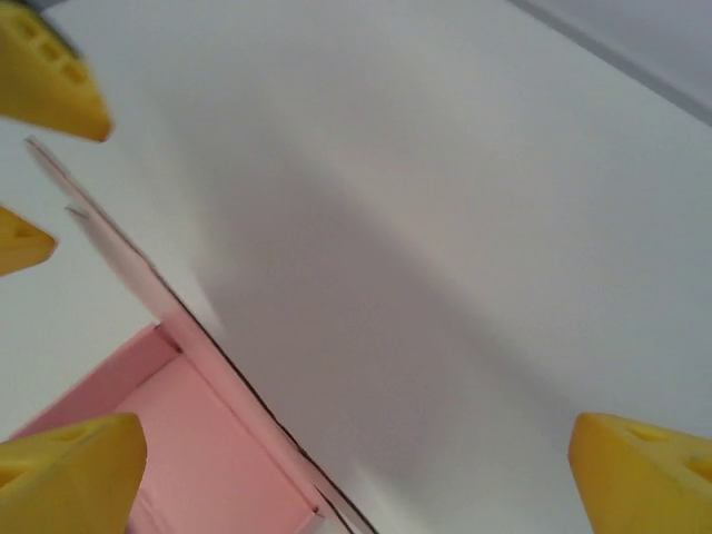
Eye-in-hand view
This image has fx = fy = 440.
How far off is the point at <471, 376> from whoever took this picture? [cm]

about 27.6 cm

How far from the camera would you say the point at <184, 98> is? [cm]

about 43.3 cm

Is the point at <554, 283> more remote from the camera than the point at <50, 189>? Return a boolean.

false

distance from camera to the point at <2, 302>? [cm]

about 33.1 cm

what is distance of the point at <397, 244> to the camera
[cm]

about 32.7 cm

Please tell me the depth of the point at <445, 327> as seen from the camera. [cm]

about 29.3 cm

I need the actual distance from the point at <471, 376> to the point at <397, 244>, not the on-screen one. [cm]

about 10.9 cm

